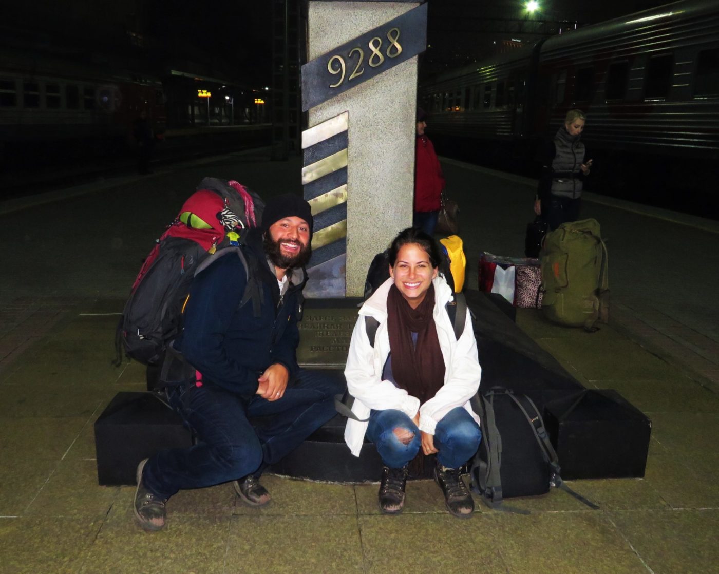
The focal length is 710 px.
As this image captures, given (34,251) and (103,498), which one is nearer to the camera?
(103,498)

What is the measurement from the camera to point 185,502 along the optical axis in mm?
3137

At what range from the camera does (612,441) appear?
3354 mm

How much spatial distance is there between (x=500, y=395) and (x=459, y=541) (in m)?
0.72

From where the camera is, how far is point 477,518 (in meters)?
3.04

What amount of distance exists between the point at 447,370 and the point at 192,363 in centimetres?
108

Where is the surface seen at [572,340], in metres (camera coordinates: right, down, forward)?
(1.65, 0.41, 5.48)

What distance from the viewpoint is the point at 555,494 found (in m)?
3.23

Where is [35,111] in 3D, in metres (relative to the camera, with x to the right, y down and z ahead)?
(-8.31, -4.50, 18.14)

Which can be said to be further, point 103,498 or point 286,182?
point 286,182

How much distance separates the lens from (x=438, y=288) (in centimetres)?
310

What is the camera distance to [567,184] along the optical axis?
6.95 m

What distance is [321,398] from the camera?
3.29 meters

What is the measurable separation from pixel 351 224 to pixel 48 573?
356 centimetres

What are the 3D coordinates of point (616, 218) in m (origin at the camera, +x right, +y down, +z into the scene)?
(4.29, -1.15, 11.82)

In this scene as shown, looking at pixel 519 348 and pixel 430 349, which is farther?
pixel 519 348

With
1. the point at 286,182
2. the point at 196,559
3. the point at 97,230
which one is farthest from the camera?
the point at 286,182

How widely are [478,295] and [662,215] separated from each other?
830 centimetres

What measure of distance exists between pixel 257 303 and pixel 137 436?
2.87 ft

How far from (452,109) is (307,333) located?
944 inches

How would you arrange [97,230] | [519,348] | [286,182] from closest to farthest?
1. [519,348]
2. [97,230]
3. [286,182]

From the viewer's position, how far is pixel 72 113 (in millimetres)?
20312

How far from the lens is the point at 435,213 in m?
6.62
